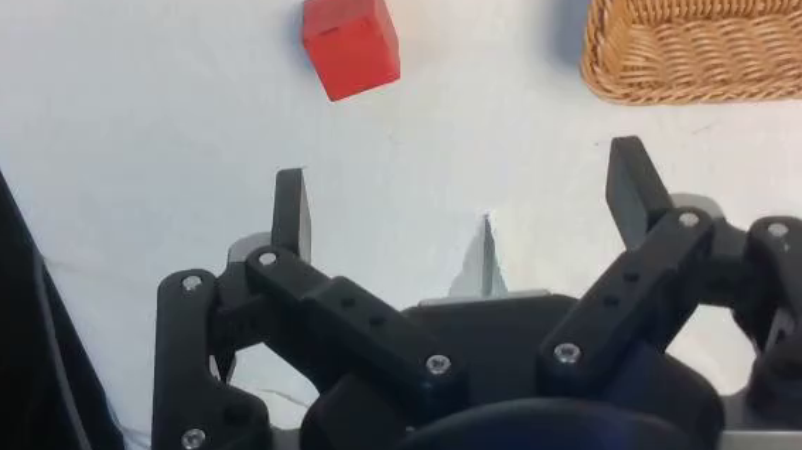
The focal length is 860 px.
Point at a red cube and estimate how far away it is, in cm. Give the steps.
Pixel: (350, 38)
Edges: (307, 56), (392, 25)
Span in the image = sqrt((392 - 307)^2 + (56 - 25)^2) = 90 px
Actual span: about 5.8 cm
Distance = focal length * actual span / span in the image = 860 * 5.8 / 90 = 55.4 cm
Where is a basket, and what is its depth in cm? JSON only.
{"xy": [689, 36], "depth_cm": 55.4}
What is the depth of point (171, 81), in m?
0.610
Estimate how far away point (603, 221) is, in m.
0.697
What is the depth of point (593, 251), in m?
0.722
